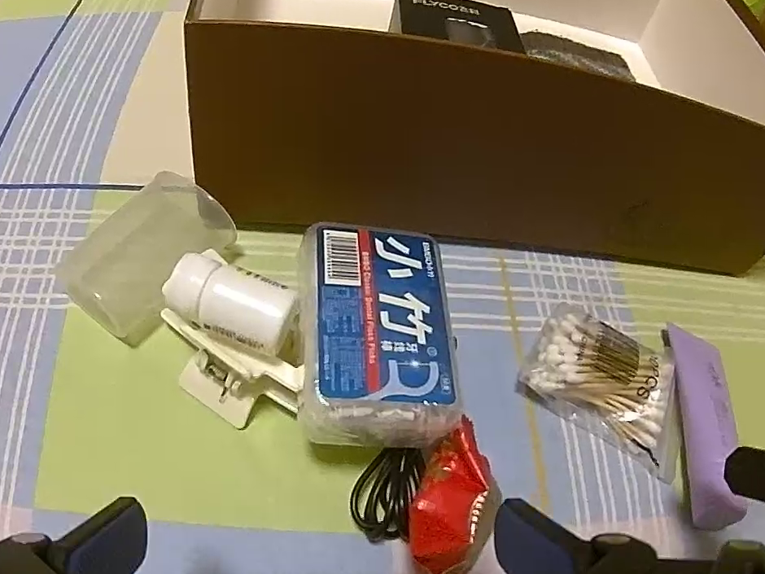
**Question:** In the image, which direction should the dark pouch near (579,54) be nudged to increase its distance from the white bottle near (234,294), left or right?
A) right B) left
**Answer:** A

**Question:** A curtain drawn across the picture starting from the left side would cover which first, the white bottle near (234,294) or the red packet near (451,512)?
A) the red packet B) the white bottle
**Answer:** B

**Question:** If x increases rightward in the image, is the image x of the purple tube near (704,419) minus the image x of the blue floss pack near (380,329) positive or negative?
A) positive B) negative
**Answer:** A

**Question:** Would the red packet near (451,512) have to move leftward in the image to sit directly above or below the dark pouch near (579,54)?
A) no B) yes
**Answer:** A

